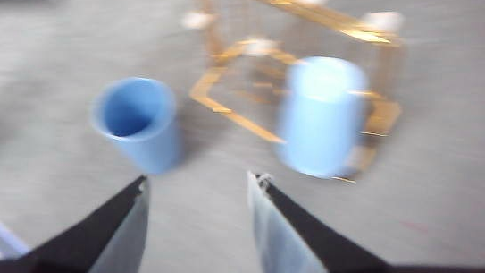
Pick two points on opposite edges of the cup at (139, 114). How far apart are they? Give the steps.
Real size ≈ 12.5 cm
Endpoints: (109, 86), (182, 154)
Size in the image = √((182 - 109)² + (154 - 86)²) = 100 px
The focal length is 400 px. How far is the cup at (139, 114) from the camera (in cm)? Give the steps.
Depth = focal length · real size / size in the image = 400 · 12.5 / 100 = 50.0 cm
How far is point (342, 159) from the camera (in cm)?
41.3
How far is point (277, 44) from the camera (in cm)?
59.5
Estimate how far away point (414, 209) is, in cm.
42.8
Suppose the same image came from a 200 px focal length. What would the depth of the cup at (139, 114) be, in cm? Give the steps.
Depth = focal length · real size / size in the image = 200 · 12.5 / 100 = 25.0 cm
